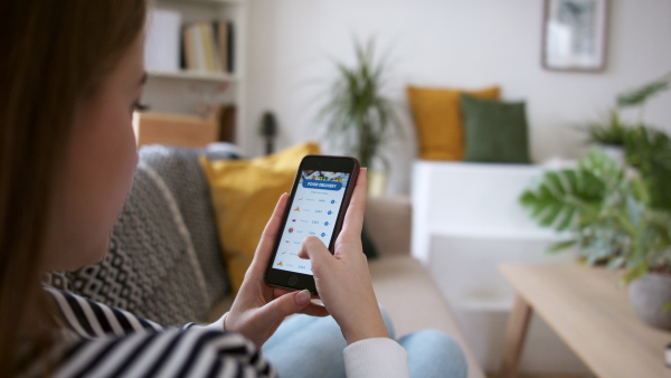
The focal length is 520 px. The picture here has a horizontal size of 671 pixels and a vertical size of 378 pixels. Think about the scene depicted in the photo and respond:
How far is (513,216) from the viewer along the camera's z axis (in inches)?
101

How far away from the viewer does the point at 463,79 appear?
317cm

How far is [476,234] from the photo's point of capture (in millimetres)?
2408

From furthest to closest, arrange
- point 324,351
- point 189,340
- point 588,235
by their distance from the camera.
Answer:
point 588,235 > point 324,351 > point 189,340

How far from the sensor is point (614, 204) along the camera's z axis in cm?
181

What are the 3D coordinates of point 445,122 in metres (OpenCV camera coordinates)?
(0.64, -0.39, 3.00)

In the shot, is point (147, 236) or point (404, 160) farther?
point (404, 160)

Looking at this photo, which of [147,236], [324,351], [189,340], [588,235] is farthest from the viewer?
[588,235]

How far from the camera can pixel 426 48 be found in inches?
123

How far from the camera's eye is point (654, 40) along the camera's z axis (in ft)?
10.5

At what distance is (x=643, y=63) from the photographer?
323cm

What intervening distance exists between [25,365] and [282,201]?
307 millimetres

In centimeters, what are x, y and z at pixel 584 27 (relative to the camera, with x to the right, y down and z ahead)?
(152, -99, 317)

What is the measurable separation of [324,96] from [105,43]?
2827 millimetres

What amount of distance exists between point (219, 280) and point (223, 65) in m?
1.68

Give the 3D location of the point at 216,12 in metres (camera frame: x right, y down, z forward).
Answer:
(-0.66, -0.98, 2.86)

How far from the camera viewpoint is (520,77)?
319 centimetres

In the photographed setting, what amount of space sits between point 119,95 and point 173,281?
0.78 meters

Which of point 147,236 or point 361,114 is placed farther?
point 361,114

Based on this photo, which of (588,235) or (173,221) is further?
(588,235)

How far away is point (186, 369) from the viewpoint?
12.1 inches

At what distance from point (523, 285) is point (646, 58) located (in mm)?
2507

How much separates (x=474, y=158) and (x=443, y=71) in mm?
622
